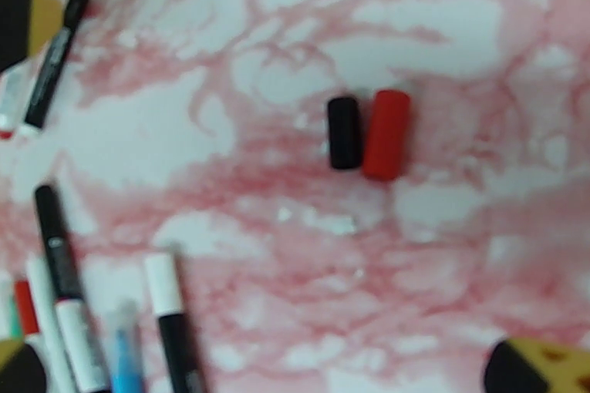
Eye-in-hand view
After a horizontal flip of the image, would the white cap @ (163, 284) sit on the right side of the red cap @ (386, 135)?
Yes

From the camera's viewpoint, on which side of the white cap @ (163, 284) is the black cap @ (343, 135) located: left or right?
Right

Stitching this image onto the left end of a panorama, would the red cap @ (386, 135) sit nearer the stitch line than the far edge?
Yes

